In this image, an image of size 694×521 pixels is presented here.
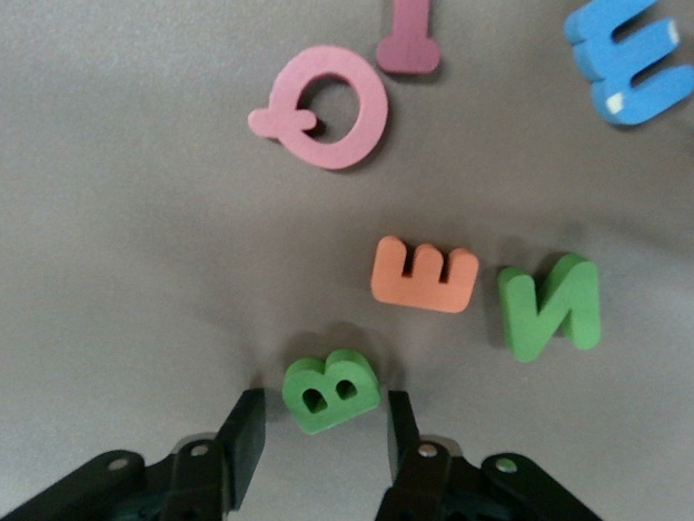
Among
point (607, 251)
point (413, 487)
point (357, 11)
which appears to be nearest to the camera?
point (413, 487)

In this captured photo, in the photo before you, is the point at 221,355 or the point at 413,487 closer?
the point at 413,487

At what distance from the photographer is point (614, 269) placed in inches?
5.63

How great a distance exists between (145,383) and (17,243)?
62 millimetres

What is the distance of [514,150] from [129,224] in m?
0.122

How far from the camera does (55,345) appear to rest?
0.487 ft

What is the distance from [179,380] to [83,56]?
106 mm

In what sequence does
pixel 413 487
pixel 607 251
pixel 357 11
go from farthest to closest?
pixel 607 251 > pixel 357 11 > pixel 413 487

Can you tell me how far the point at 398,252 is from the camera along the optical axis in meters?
0.133

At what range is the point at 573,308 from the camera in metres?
0.137

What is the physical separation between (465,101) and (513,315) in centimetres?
6.8

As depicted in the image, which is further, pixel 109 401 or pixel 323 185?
pixel 109 401

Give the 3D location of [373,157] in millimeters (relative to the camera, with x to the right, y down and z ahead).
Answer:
(8, -31, 131)

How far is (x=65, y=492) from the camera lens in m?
0.097

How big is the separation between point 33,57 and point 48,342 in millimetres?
90

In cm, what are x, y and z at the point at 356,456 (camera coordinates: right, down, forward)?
(0.4, 7.5, 16.4)

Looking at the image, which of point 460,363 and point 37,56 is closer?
point 37,56

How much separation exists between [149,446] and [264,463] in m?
0.043

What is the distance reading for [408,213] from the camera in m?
0.137

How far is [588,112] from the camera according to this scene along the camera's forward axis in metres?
0.128

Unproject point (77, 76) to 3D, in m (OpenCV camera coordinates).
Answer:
(-0.077, -0.053, 0.124)

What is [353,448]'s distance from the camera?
163mm

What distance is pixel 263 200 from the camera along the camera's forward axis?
13.5cm
